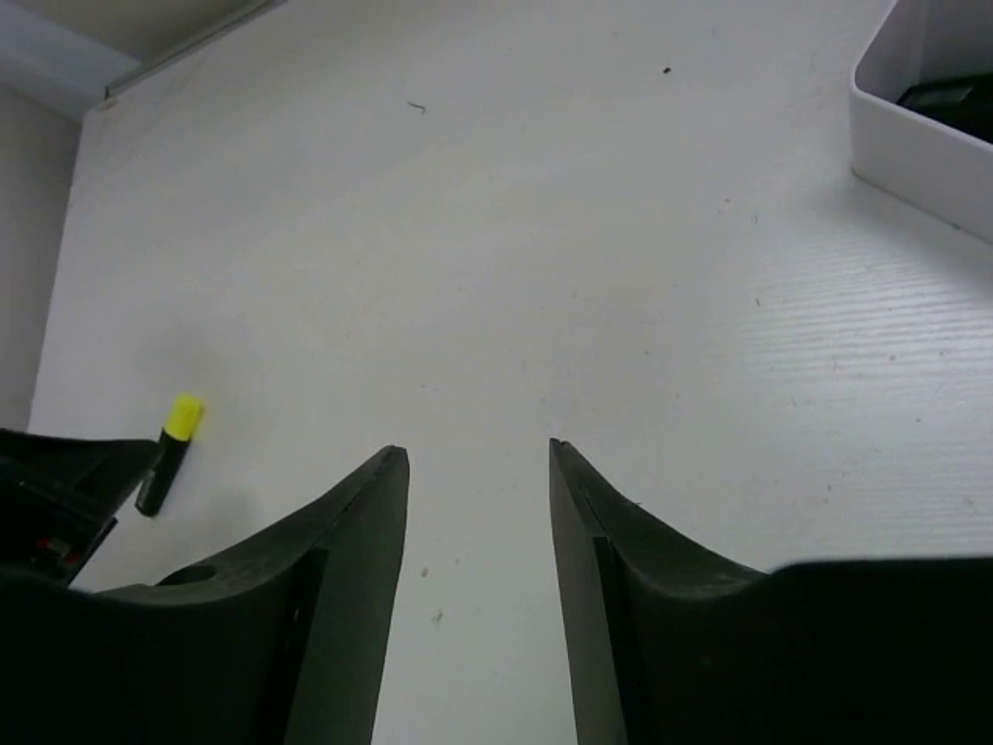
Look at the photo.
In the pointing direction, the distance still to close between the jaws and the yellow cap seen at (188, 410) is 21.5 cm.
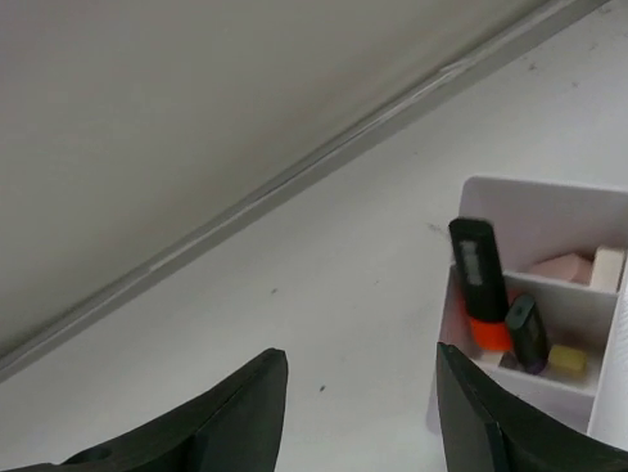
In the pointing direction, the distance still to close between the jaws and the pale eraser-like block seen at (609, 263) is 10.9 cm.
